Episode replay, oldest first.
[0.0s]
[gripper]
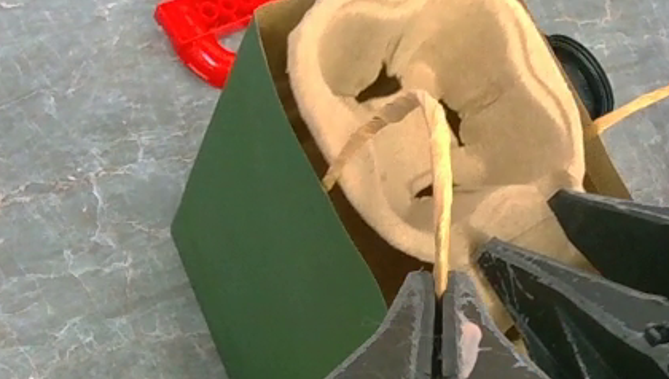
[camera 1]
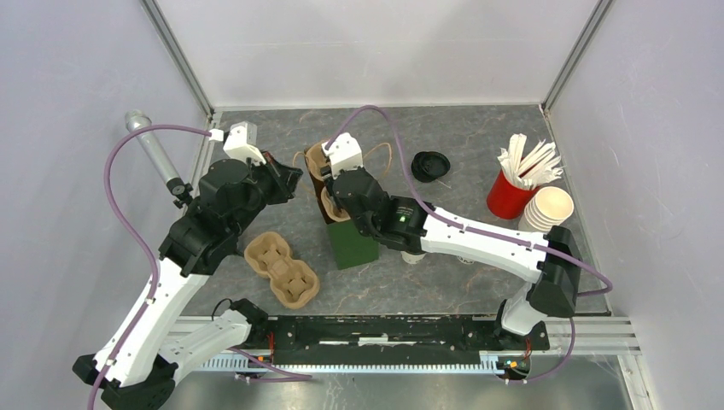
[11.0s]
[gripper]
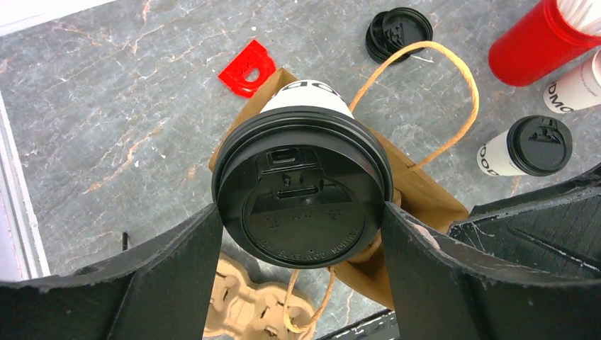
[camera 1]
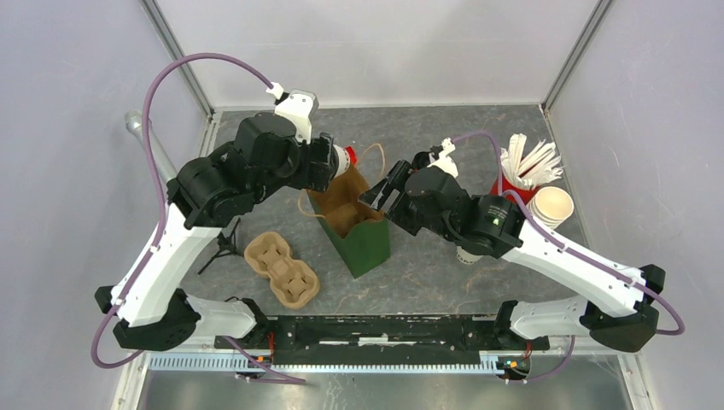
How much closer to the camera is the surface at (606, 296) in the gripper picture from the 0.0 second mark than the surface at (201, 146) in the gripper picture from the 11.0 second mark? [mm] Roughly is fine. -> 360 mm
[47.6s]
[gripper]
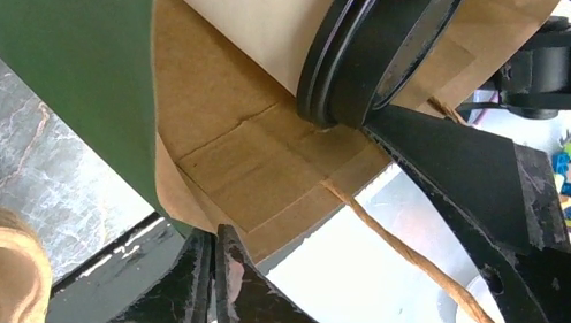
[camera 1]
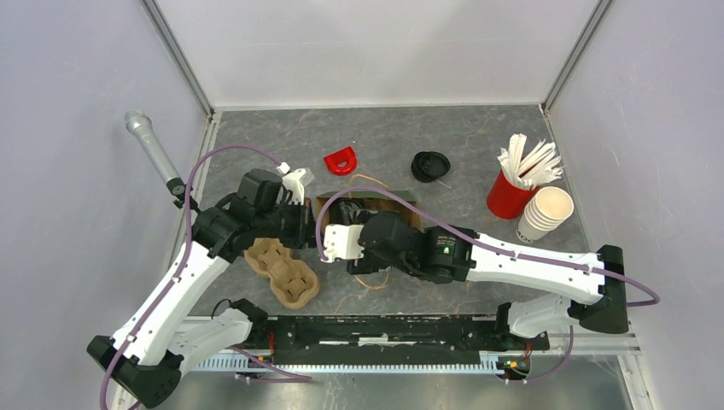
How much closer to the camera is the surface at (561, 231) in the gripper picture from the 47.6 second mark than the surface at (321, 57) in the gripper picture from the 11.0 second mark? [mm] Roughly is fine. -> 379 mm
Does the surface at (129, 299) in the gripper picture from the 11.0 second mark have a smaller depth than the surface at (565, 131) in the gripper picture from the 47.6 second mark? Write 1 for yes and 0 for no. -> 1
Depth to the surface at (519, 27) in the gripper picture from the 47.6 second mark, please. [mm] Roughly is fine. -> 232 mm
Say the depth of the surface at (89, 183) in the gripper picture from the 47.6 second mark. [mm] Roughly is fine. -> 336 mm
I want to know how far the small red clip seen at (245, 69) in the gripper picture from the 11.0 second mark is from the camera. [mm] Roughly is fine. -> 545 mm
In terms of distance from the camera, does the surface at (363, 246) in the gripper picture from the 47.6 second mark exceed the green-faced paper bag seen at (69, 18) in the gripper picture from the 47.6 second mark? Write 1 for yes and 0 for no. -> 1
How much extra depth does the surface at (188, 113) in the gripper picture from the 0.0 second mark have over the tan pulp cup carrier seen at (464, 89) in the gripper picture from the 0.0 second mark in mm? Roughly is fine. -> 234 mm
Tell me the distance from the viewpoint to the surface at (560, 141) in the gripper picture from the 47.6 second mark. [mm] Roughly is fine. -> 818 mm
